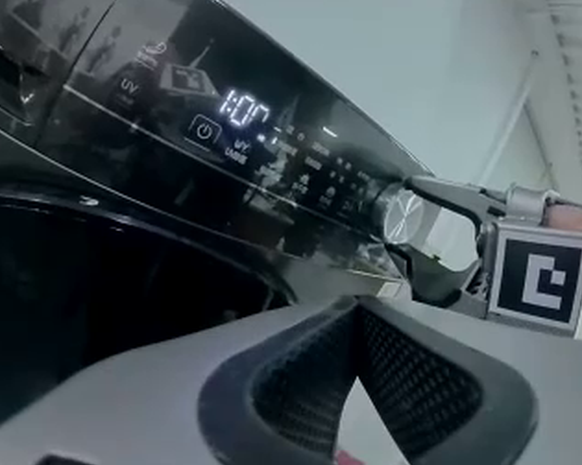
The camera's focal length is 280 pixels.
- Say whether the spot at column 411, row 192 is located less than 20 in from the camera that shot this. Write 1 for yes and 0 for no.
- 1
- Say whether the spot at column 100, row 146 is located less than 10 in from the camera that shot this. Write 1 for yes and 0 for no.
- 1
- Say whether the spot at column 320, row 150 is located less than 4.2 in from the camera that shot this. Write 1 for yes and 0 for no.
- 0
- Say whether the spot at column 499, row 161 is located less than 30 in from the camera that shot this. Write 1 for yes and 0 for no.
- 0
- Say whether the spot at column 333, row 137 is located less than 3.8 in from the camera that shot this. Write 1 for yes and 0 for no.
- 0
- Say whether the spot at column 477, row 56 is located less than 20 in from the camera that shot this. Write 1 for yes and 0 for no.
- 0
